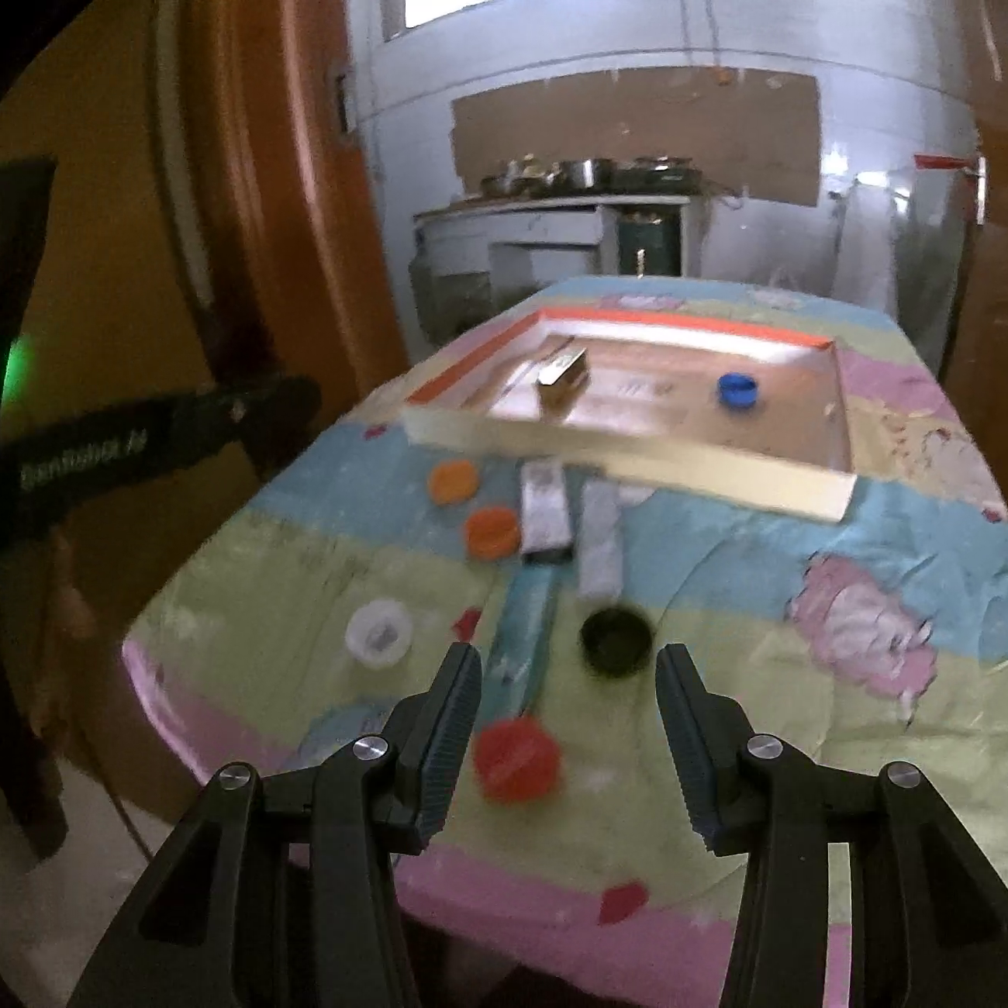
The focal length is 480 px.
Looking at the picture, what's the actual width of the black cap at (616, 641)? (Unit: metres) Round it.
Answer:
0.03
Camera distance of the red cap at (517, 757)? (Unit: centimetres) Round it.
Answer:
15
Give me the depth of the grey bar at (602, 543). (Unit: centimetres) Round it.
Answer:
22
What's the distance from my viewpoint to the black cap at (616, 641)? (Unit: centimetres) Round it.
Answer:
19
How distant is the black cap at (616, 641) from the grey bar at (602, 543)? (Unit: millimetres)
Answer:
48
